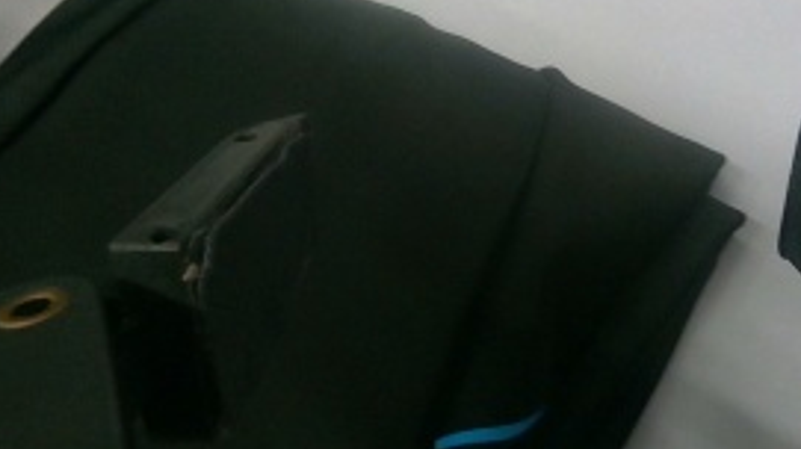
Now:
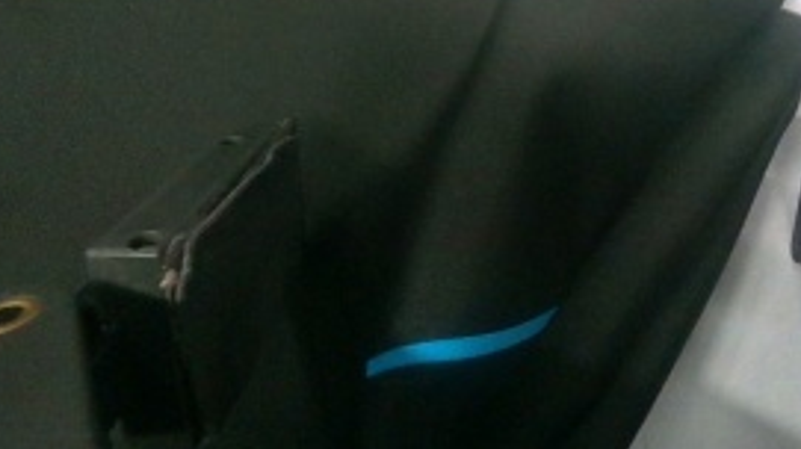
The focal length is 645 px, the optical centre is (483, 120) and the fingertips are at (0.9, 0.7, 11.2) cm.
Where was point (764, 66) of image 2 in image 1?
[699, 232]
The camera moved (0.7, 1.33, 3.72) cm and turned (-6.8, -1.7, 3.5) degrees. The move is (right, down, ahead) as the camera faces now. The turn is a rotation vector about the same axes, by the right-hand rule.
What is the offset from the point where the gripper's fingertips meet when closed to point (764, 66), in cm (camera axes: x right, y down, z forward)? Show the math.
Match in image 1: (699, 232)
Lens distortion: small
With the camera's turn undone = (699, 232) rotated by (6.8, 1.7, -3.5) degrees = (722, 141)
Shift in y = 141 - 66 = 75 px
Pixels from centre = 141 - 120 = 21 px
Depth = (focal length * move down - pixels from centre * move ahead) / shift = (645 * 1.33 - 21 * 3.72) / 75 = (857.85 - 78.12) / 75 = 779.73 / 75 = 10.4 cm
Right of the camera = (x - centre x) * depth / focal length = (764 - 483) * 10.4 / 645 = 4.5 cm
Down from the camera = (y - centre y) * depth / focal length = (66 - 120) * 10.4 / 645 = -0.9 cm
Offset = (right, down, depth) - fingertips = (4.5, -0.9, 10.4) - (0.9, 0.7, 11.2) = (3.6, -1.6, -0.8) cm
Is that point where the fingertips would close? maybe
